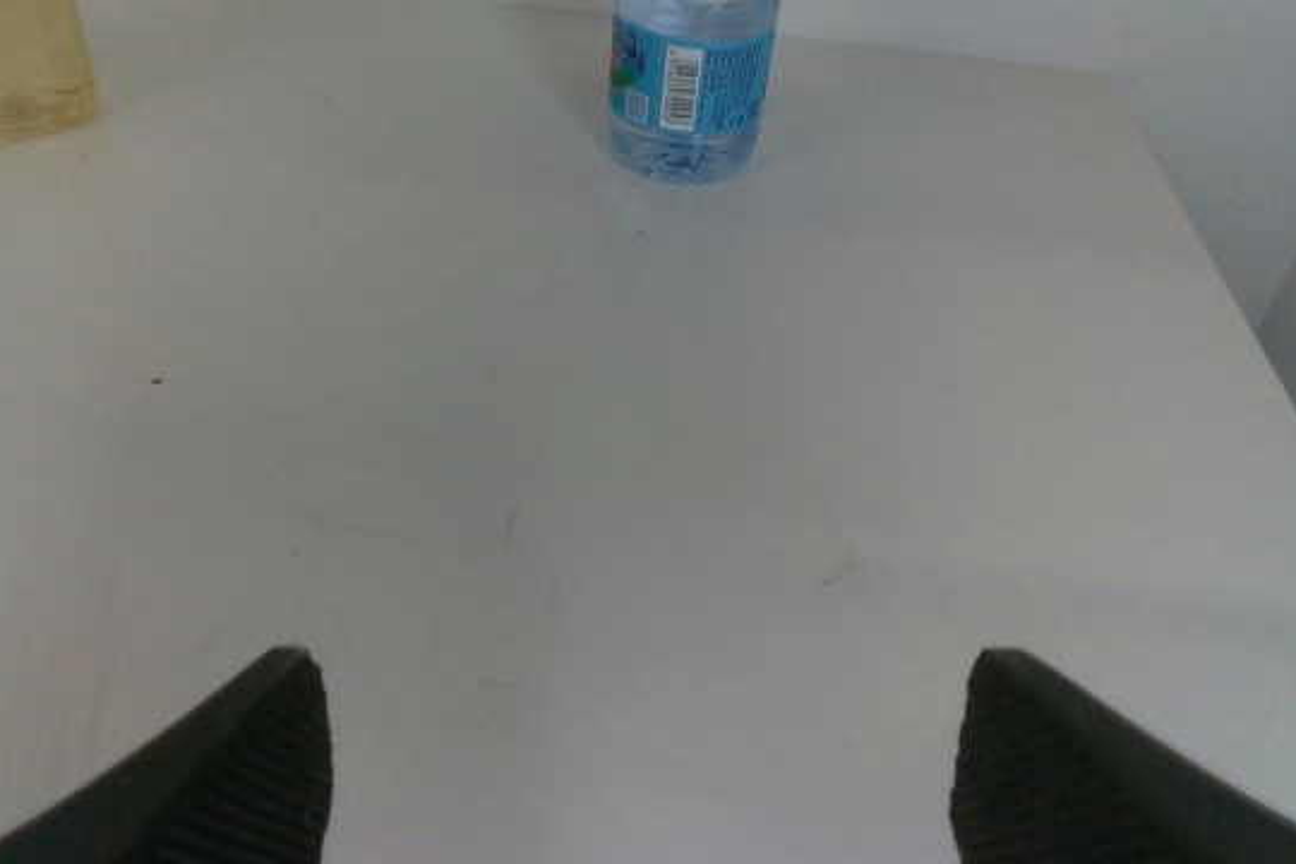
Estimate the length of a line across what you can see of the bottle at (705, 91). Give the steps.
Real size ≈ 6.4 cm
Edge pixels: (610, 91), (764, 91)
Apparent size = 764 - 610 = 154 px
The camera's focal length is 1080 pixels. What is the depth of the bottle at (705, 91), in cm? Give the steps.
Distance = focal length · real size / apparent size = 1080 · 6.4 / 154 = 44.9 cm
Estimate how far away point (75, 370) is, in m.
0.34
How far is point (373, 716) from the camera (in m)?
0.26
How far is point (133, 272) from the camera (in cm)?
38.8
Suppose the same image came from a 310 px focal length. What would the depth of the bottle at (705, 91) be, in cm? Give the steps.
Distance = focal length · real size / apparent size = 310 · 6.4 / 154 = 12.9 cm
